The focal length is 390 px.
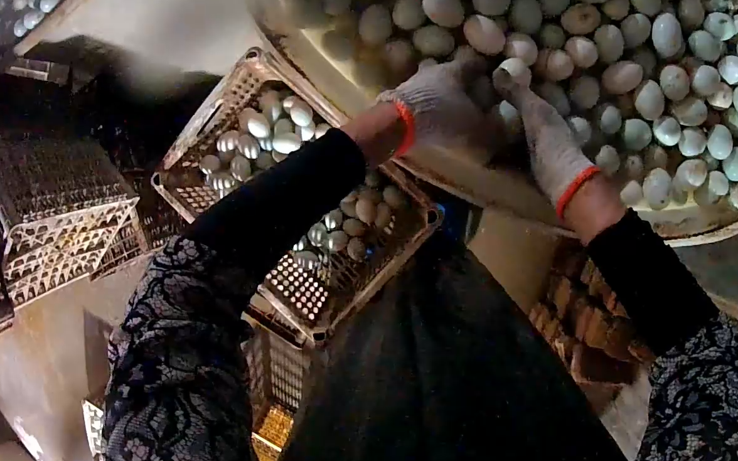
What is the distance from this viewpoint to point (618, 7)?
331 millimetres

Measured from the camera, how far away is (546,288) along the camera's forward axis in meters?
1.224

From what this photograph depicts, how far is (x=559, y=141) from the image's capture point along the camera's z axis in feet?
1.039

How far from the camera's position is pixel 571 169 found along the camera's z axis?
0.311 m

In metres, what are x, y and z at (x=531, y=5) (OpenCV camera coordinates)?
(0.174, -0.262, 0.356)

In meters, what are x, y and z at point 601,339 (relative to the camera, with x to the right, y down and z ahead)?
(0.649, 0.301, 0.905)

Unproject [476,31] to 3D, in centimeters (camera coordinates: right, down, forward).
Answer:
(11.0, -21.9, 36.6)

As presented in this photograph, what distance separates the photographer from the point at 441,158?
380mm

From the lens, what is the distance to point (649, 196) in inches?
14.62

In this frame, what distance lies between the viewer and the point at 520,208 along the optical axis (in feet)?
1.284

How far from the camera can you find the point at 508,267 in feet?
4.148

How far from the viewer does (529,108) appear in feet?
1.073
